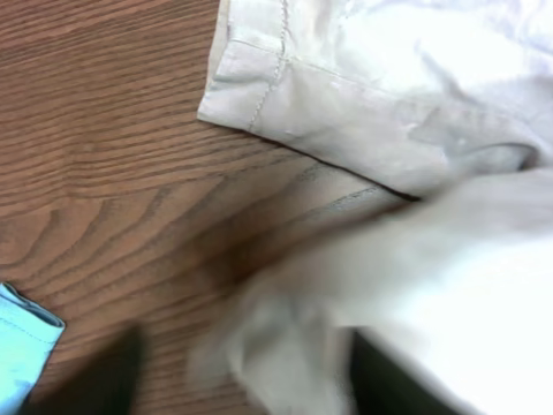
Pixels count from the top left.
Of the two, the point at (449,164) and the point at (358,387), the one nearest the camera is the point at (358,387).
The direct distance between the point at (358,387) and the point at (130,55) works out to 18.1 cm.
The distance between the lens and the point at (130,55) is 18.6 cm.
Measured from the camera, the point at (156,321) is 18.8 cm away.
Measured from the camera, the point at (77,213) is 19.0 cm away.
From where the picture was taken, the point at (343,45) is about 17.8 cm away.
